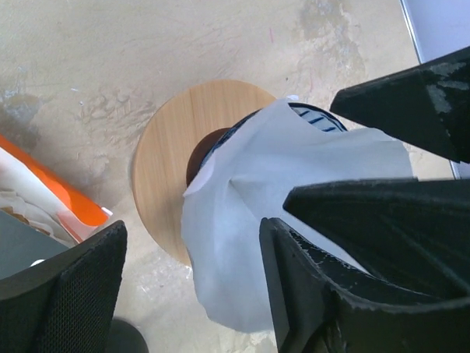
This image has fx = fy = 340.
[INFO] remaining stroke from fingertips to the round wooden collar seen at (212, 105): 8.0 cm
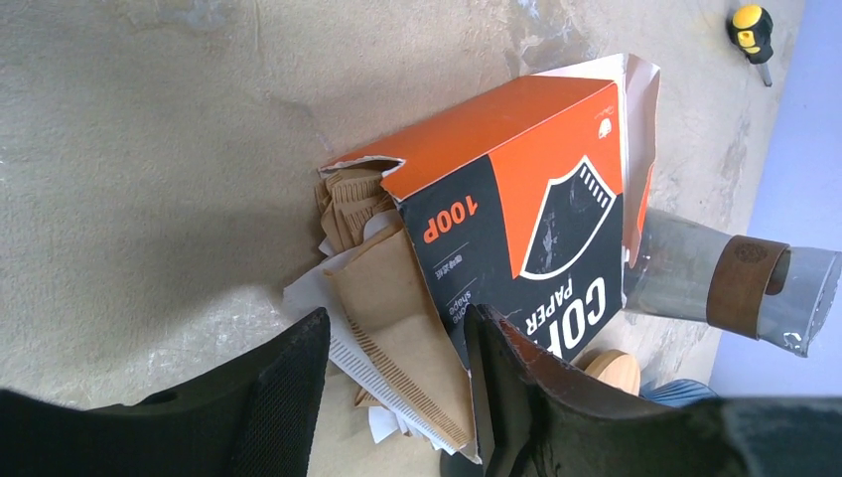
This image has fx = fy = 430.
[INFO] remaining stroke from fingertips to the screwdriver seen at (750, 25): 31.7 cm
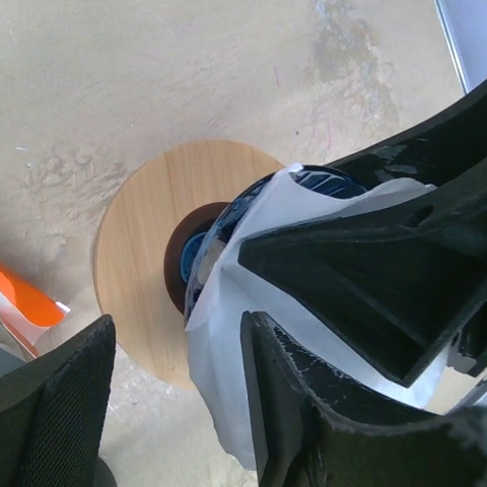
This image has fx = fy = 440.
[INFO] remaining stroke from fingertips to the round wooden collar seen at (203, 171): 8.0 cm
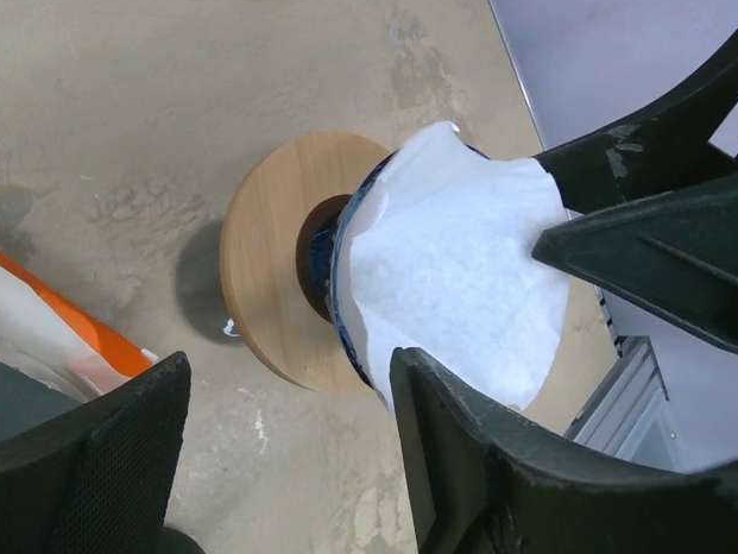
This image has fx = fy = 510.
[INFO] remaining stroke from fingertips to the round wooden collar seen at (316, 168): 10.3 cm
